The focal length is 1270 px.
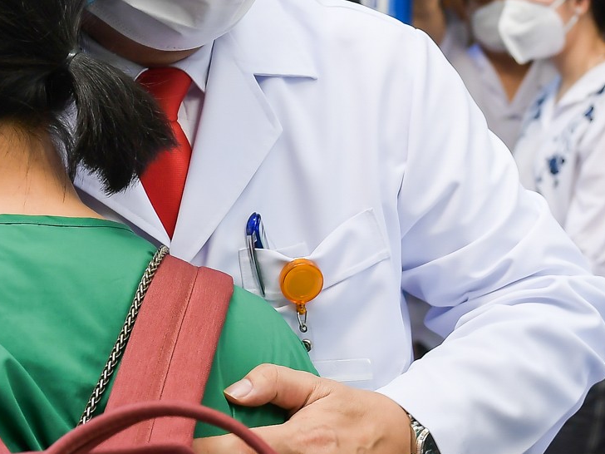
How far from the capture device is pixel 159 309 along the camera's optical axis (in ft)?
3.81

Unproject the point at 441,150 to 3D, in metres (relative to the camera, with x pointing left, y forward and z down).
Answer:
(-0.19, 1.74, -0.10)

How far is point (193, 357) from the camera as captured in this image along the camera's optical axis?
1.14 metres

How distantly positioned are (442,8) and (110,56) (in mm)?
4318

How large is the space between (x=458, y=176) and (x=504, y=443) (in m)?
0.36

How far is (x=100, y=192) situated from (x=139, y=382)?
44cm

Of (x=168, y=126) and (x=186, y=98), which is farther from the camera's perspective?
(x=186, y=98)

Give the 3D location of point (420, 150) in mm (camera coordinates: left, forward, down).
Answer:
(-159, 1746, -105)

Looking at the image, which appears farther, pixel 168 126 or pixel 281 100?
pixel 281 100

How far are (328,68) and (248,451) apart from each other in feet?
2.58

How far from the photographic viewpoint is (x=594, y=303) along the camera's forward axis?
168 centimetres

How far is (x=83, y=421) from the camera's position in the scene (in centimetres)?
109

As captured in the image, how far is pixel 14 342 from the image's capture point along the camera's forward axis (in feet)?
3.59

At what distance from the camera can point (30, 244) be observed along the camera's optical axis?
3.81ft

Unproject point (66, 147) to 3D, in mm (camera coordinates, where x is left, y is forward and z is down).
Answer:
(244, 1299, -81)

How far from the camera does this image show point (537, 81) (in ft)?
16.6

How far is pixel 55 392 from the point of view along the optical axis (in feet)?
3.61

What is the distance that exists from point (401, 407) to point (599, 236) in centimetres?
248

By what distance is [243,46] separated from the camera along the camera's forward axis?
5.91ft

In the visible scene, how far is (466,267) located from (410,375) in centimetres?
24

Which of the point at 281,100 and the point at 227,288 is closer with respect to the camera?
the point at 227,288
